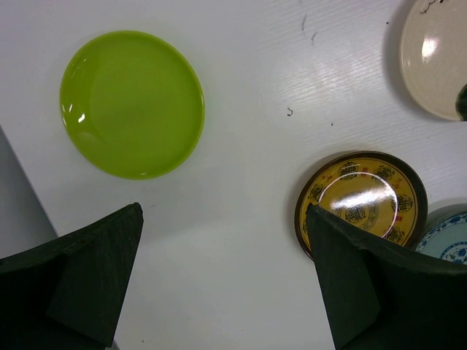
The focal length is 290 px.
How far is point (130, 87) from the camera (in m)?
0.301
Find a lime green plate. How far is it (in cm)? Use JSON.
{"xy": [132, 103], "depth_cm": 30.6}
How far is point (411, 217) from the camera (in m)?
0.332
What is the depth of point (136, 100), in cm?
30.5
